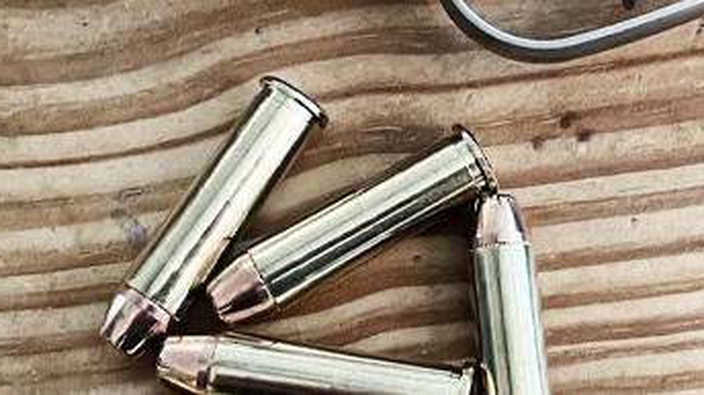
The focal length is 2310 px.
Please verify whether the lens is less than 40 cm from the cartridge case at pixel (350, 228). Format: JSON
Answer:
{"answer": true}
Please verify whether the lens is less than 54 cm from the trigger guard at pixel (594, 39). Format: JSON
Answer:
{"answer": true}
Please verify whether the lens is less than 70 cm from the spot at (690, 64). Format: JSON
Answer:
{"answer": true}
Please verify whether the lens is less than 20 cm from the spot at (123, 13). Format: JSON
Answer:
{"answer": false}
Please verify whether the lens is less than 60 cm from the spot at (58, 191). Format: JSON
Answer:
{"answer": true}
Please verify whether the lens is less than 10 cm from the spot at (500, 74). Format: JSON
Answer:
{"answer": false}
